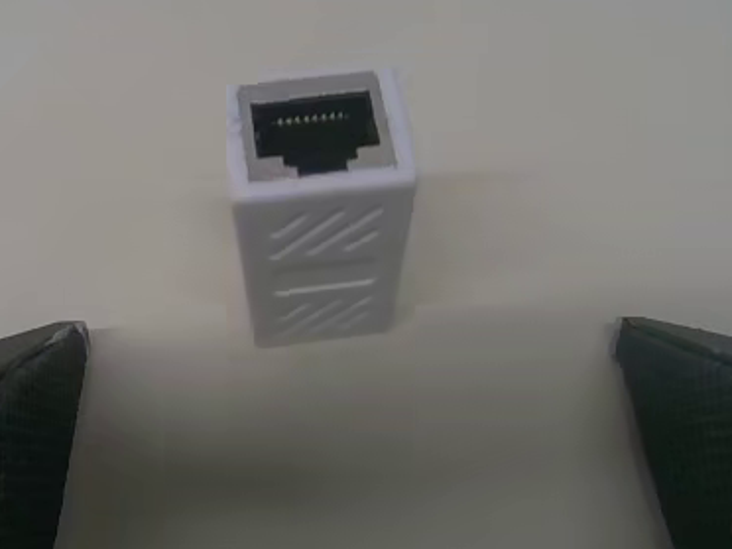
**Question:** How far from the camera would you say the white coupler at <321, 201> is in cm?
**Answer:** Close to 8.6cm.

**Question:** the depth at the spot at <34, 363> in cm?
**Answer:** I'd estimate 7.9cm.

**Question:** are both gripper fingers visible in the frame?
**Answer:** Yes, one on each side.

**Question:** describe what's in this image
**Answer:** A white RJ45 coupler with its port facing up stands on a plain pale surface, with a dark gripper finger at the left and right edges.

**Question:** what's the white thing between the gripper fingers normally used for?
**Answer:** It's normally used to join two Ethernet cables end to end.

